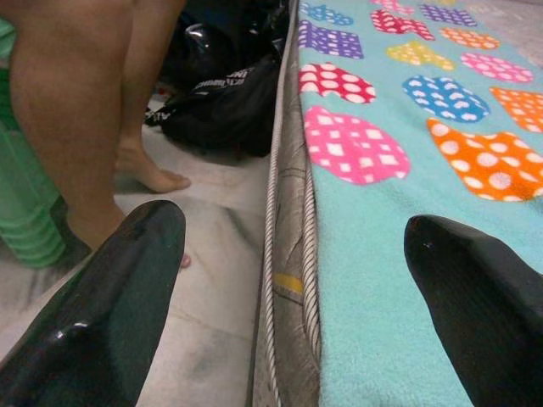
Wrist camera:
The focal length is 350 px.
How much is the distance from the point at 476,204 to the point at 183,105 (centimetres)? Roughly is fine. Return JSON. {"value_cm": 85}
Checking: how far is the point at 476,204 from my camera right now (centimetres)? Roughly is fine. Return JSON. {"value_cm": 33}
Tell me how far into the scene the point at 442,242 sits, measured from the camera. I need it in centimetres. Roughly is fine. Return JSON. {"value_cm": 8}
